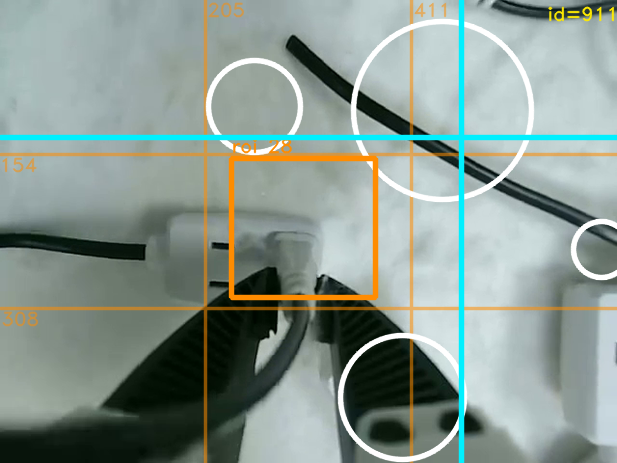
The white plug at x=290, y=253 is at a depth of 13.2 cm.
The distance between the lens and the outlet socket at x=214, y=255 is 13.9 cm.
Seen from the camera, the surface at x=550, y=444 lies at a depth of 15.4 cm.
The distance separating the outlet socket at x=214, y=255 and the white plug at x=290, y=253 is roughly 2.5 cm.
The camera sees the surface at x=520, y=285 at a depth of 14.4 cm.
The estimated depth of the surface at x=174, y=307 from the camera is 14.5 cm.
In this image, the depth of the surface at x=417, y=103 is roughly 13.5 cm.
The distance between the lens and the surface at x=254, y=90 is 13.4 cm.
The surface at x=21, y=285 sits 14.3 cm from the camera.
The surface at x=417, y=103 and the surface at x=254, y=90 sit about 5.0 cm from each other.
